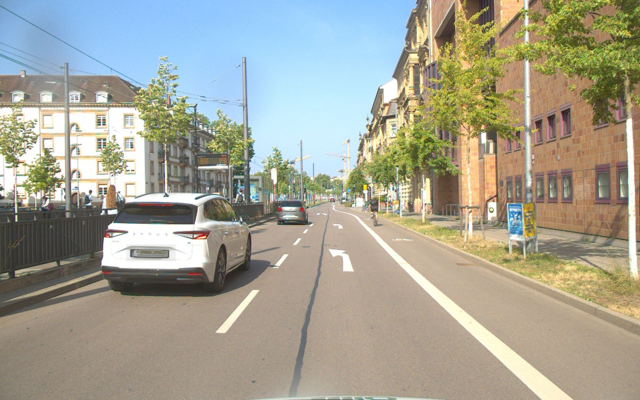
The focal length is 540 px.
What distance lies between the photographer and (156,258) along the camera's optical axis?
7.48 m

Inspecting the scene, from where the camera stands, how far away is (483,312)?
24.5 ft

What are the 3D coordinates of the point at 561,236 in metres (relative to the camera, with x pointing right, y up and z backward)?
(7.68, -1.24, -17.51)

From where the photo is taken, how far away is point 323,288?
31.1ft

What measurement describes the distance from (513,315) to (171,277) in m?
4.67

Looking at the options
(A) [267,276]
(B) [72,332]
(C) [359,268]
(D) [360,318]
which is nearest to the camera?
(B) [72,332]

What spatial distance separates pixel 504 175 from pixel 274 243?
1157 cm

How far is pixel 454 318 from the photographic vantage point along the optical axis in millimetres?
7104

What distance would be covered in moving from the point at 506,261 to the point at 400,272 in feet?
9.04

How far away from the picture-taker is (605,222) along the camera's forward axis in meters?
14.9

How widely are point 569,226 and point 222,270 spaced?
12.8m

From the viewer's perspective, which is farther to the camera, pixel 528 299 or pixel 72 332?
pixel 528 299

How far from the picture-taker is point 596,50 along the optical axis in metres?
7.92

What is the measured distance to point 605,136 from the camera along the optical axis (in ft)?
48.7

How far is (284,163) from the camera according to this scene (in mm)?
50452

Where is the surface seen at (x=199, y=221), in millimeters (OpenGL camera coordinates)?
(-1886, -361, -8086)

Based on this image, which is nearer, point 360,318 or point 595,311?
point 360,318

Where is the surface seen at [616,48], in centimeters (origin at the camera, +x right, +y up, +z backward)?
(415, 202, -767)

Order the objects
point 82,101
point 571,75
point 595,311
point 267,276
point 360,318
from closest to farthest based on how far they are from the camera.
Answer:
1. point 360,318
2. point 595,311
3. point 571,75
4. point 267,276
5. point 82,101

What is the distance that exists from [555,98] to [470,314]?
1316 centimetres

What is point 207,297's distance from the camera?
8.18m

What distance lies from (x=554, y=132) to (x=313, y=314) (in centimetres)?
1462

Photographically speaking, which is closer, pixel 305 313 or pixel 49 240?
pixel 305 313
